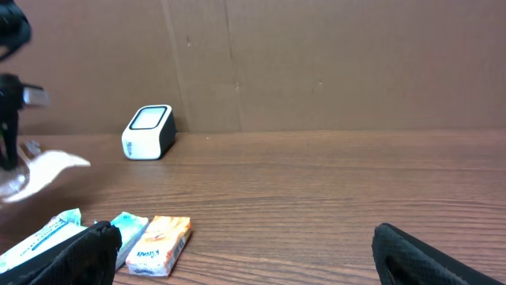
**how far sideways is the packet at [153, 256] from the tool tip**
111 mm left.

**What's the distance to the packet at [153, 256] from the camera position?**
289 mm.

